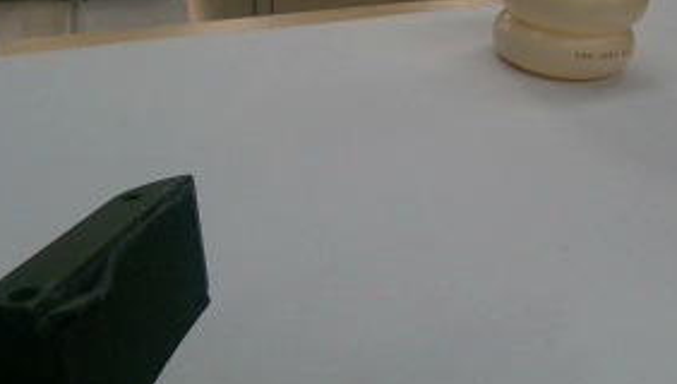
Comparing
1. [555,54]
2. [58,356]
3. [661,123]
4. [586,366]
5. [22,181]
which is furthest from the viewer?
[555,54]

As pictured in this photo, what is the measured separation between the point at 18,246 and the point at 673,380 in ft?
0.783

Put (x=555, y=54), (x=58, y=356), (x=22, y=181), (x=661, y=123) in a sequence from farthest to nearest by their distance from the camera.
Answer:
(x=555, y=54) → (x=661, y=123) → (x=22, y=181) → (x=58, y=356)

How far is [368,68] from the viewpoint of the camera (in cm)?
36.4

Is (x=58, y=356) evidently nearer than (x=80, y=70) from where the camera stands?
Yes

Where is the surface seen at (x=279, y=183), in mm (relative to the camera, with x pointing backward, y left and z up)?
(-248, 26, 4)

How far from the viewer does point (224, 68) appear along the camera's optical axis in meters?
0.364

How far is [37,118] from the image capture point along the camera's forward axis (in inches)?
11.88

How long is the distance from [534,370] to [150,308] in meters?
0.126

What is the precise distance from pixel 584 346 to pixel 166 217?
0.472ft

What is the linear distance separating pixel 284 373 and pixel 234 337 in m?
0.023

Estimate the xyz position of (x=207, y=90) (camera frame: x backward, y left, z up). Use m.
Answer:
(-0.335, 0.080, 0.063)

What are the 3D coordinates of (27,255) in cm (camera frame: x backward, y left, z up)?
(-21.1, 11.5, -2.4)

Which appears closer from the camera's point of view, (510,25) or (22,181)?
(22,181)

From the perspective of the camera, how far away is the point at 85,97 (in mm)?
325

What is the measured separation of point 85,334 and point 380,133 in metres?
0.234

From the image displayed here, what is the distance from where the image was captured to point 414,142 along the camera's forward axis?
28.0 cm

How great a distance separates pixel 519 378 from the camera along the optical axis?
6.19 inches

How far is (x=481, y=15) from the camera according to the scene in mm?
479

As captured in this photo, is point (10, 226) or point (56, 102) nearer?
point (10, 226)

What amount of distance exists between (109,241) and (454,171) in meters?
0.203

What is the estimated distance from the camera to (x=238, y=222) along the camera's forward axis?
0.224 m

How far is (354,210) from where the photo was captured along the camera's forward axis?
230 mm
